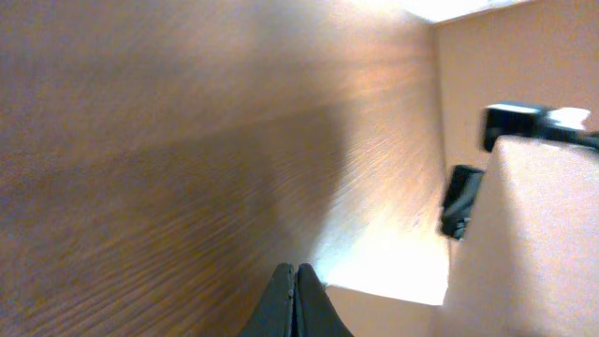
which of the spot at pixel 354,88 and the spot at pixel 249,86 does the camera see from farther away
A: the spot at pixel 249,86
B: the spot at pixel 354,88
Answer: B
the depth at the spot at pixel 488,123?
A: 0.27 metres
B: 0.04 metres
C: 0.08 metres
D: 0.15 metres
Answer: A
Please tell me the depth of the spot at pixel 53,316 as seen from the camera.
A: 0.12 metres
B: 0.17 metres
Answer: A
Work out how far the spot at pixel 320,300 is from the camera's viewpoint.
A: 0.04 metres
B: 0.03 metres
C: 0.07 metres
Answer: C
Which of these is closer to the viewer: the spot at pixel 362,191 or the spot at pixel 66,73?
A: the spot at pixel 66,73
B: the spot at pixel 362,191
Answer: A
